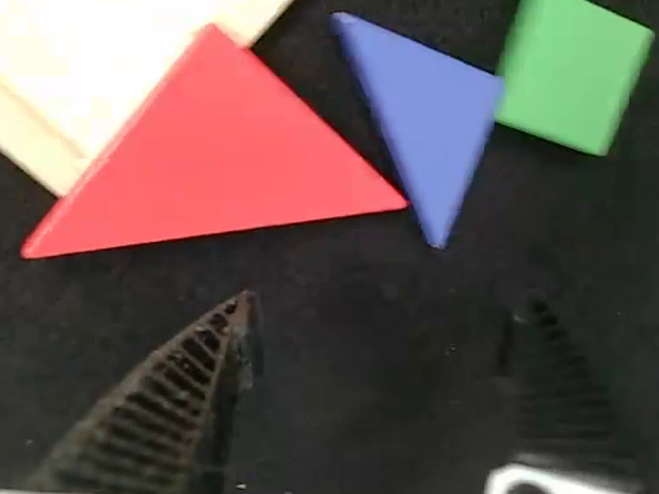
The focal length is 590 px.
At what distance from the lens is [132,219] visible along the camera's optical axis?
5.42 inches

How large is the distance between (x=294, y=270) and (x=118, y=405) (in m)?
0.08

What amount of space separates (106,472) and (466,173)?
0.388 ft

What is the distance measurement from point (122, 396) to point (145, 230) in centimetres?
5.3

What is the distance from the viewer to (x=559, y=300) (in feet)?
0.63

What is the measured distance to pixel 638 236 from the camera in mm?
194

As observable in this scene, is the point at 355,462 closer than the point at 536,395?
No

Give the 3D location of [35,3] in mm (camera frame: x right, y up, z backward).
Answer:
(-67, 56, -132)

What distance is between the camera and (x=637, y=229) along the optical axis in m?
0.19

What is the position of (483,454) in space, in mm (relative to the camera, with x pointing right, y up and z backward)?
(52, -70, -203)

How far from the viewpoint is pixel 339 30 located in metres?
0.15

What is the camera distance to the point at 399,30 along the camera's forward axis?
15.7 cm

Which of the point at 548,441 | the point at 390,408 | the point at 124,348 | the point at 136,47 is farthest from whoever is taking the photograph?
the point at 390,408

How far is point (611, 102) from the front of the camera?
6.54 inches

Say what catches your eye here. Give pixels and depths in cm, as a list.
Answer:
- violet-blue triangle [422,113]: 15.5 cm

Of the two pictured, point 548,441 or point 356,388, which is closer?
point 548,441

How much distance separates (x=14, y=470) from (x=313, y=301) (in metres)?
0.10

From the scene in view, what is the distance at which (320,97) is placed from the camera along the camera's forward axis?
0.513 feet
